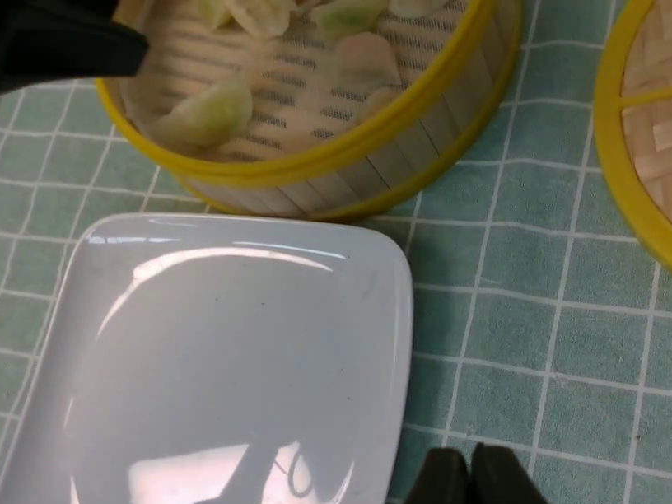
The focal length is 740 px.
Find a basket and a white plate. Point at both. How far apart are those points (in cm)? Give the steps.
Basket: at (321, 167), depth ≈ 39.6 cm
White plate: at (200, 468), depth ≈ 42.8 cm
Difference across the image ≈ 18.2 cm
Depth difference = 42.8 - 39.6 = 3.2 cm
Total distance = sqrt(difference across the image^2 + depth difference^2) = sqrt(18.2^2 + 3.2^2) = 18.5 cm
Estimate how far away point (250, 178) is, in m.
0.406
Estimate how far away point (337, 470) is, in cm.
40.3
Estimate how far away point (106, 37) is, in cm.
34.1
